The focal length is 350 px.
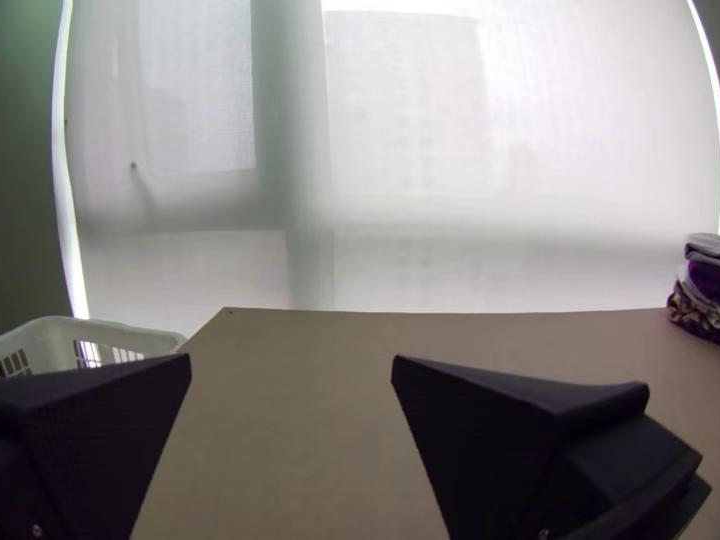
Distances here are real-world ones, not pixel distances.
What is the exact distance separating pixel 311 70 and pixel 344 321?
43.9cm

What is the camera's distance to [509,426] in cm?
5.9

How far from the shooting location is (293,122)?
0.57 m

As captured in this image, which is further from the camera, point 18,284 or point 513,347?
point 18,284

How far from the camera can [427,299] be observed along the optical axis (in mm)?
651

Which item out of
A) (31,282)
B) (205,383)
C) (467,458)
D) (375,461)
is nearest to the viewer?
(467,458)

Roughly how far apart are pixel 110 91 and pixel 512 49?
2.691ft

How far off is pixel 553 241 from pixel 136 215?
33.23 inches

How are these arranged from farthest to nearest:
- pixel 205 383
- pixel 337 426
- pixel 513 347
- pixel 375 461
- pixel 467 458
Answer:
pixel 513 347
pixel 205 383
pixel 337 426
pixel 375 461
pixel 467 458

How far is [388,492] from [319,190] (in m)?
0.50

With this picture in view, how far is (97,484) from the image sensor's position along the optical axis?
0.04 metres

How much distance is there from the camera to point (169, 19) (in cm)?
48.0

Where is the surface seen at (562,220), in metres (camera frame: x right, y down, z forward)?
(0.421, -0.100, 0.615)

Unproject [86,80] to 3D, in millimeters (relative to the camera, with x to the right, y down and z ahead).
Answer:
(-573, -436, 494)

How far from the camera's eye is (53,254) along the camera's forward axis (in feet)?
1.90

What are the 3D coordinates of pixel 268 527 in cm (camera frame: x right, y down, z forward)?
(-5.1, 17.2, 17.7)

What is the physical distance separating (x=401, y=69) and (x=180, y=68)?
416 mm

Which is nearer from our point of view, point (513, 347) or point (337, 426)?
point (337, 426)

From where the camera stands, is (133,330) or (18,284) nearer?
(133,330)

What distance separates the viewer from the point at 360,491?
0.22 meters

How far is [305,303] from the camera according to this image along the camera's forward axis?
653mm

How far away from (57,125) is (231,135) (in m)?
0.46

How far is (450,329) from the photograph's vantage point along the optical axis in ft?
1.66
